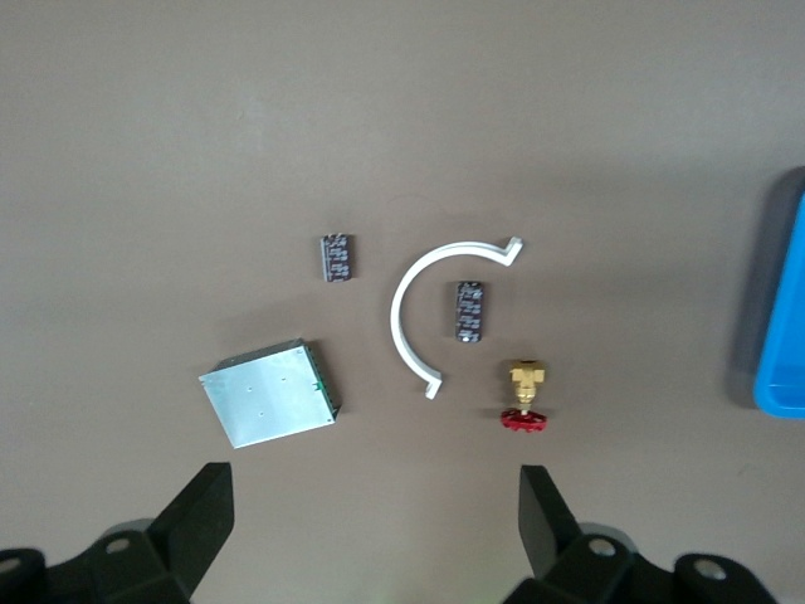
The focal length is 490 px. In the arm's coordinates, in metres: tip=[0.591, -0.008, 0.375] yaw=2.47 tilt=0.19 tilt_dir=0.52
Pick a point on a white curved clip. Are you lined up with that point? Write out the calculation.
White curved clip: pixel (466, 248)
Spot straight below the gripper: (420, 274)
Error right in the image ≈ 0.047 m
Error up in the image ≈ 0.031 m
Image right, in the arm's axes = (cos(yaw), sin(yaw)) = (cos(2.47), sin(2.47)) = (-0.783, 0.622)
Image up, in the arm's axes = (-sin(yaw), cos(yaw)) = (-0.622, -0.783)
Move = error right × image right + error up × image up = 0.047 × (-0.783, 0.622) + 0.031 × (-0.622, -0.783) = (-0.056, 0.005) m
Target = tip + move = (0.591, -0.008) + (-0.056, 0.005) = (0.535, -0.003) m
Distance to move = √((-0.056)² + 0.005²) = 0.056 m
Lined up (within 0.02 m)? 0.056 ≥ 0.02, so no
